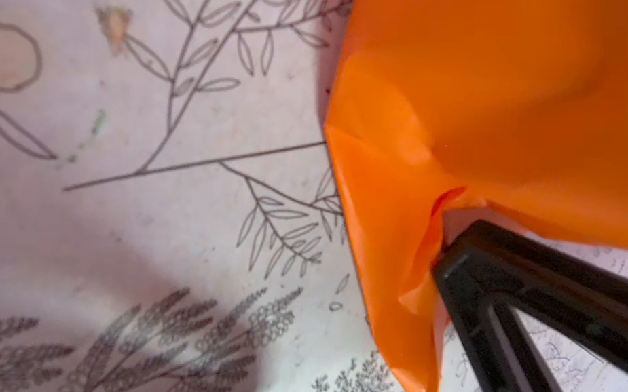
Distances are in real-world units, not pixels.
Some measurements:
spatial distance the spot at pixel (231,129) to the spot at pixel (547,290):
3.2 inches
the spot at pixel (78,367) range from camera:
2.9 inches
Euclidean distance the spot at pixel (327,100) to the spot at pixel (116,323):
2.2 inches
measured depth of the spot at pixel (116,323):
3.0 inches
